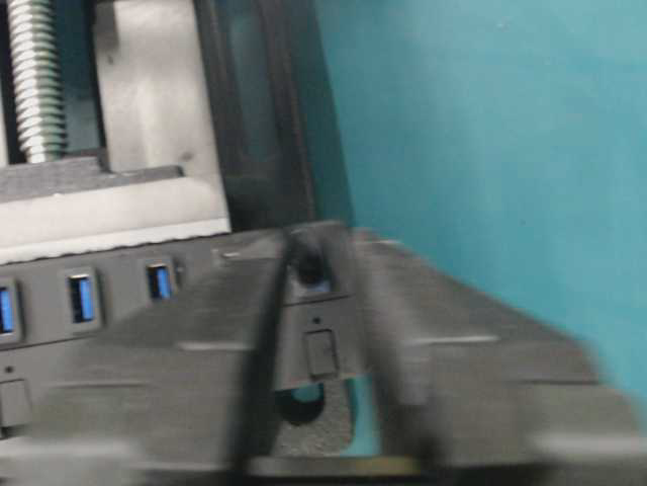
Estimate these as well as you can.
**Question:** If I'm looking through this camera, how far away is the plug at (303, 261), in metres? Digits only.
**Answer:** 0.185

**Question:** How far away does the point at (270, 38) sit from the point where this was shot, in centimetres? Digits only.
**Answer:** 24.3

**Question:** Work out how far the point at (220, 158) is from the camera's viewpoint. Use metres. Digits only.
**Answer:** 0.218

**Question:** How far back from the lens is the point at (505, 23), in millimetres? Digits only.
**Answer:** 263

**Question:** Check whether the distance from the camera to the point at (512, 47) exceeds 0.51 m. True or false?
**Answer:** False.

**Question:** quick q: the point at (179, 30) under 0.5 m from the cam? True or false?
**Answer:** True.

